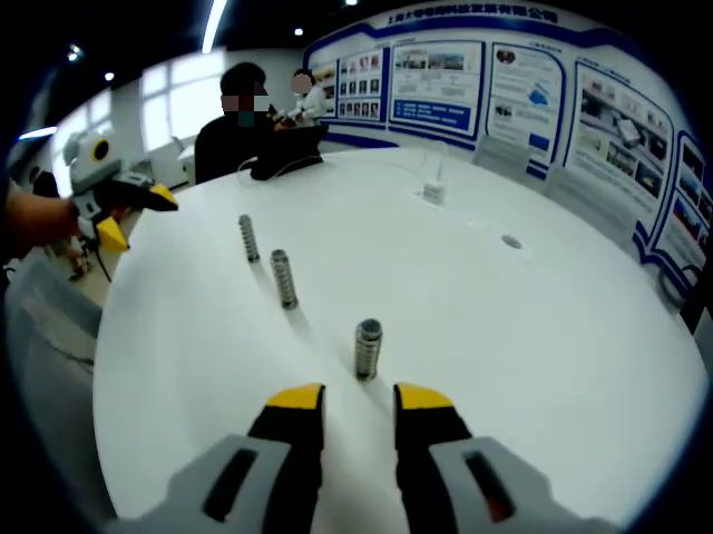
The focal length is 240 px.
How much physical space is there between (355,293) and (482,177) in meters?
0.70

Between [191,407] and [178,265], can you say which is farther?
[178,265]

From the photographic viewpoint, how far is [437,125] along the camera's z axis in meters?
1.93

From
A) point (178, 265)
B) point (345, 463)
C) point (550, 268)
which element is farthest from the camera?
point (550, 268)

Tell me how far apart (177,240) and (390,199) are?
0.38 metres

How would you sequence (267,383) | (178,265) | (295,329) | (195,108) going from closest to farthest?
(267,383) < (295,329) < (178,265) < (195,108)

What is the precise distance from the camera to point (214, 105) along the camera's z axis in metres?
2.73

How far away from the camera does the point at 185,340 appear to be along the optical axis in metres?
0.17

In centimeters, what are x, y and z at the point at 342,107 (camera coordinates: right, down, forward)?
(-26.3, -254.4, 288.8)

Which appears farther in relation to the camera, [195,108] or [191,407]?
[195,108]

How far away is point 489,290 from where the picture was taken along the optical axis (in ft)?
0.77

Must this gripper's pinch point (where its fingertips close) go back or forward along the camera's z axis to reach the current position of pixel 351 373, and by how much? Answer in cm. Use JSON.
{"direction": "forward", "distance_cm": 3.5}

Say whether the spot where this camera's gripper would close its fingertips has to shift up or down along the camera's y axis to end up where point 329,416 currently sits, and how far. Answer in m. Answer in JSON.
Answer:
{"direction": "down", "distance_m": 0.032}

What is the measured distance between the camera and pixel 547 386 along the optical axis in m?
0.14

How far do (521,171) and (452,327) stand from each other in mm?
1782

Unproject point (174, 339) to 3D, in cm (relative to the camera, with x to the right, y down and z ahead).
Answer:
(-17.4, 6.1, 16.3)

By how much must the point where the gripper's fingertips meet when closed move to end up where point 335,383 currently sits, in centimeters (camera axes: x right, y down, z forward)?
(-2.1, 1.5, 2.8)

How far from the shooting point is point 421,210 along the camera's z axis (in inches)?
15.12

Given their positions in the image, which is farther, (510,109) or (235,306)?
(510,109)

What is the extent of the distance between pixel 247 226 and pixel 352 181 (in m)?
0.32

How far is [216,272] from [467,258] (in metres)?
0.31

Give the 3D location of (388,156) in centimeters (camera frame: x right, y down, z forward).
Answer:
(10.1, -42.5, 75.9)

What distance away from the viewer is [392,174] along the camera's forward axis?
55.9 centimetres

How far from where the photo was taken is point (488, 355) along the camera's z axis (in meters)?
0.17

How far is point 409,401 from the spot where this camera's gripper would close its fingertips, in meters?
0.04

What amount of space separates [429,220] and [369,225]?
10.2 cm

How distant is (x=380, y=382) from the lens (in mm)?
155
